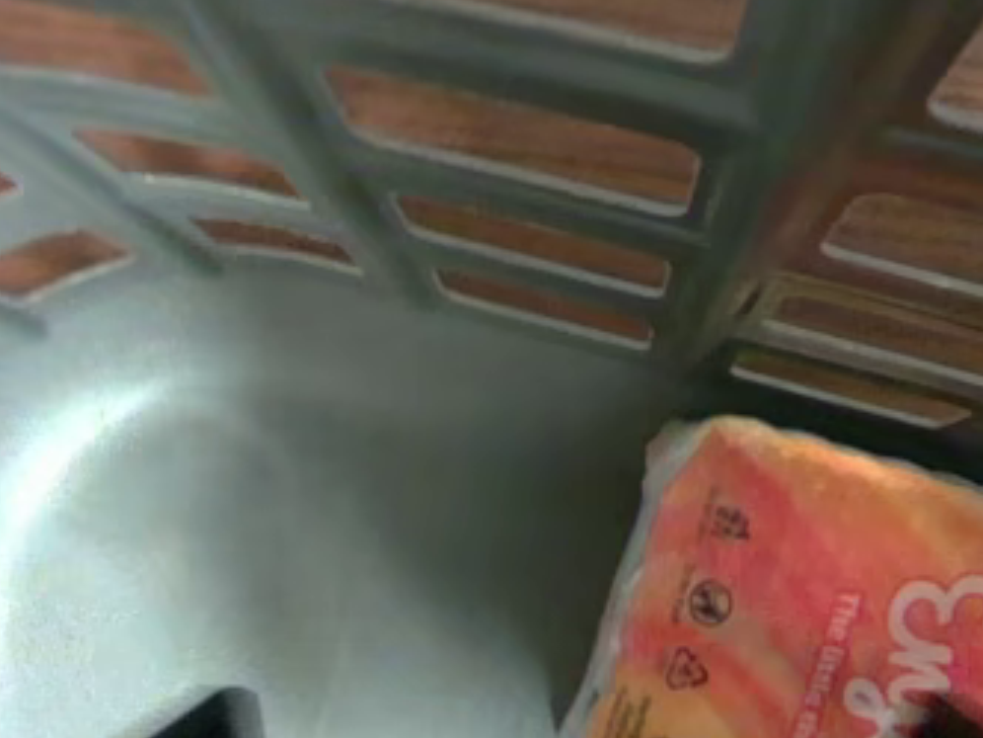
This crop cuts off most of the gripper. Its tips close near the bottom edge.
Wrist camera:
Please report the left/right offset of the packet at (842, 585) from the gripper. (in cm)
3.0 centimetres to the right

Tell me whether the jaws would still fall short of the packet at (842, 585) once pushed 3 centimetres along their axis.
nope

